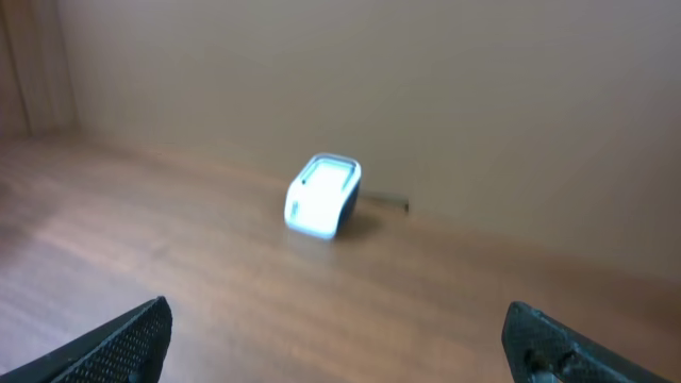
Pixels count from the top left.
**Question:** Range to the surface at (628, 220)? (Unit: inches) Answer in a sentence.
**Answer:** The range from the camera to the surface at (628, 220) is 20.1in.

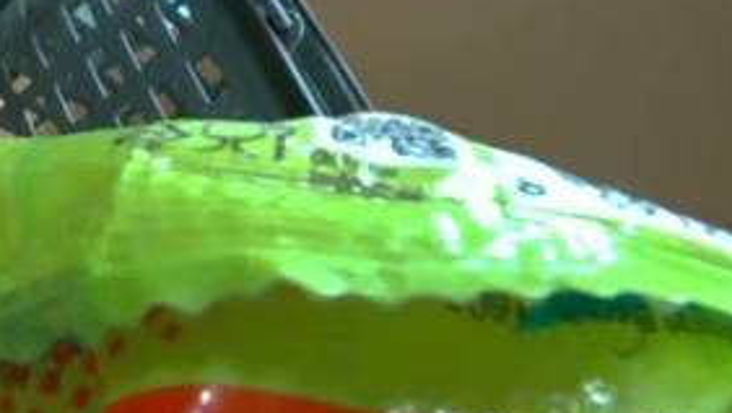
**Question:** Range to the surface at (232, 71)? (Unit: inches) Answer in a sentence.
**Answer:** The range from the camera to the surface at (232, 71) is 15.2in.

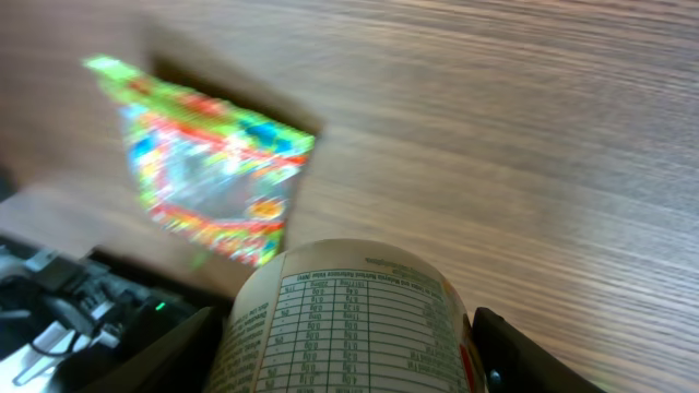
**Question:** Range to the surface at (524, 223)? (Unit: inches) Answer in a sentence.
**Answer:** The range from the camera to the surface at (524, 223) is 8.6in.

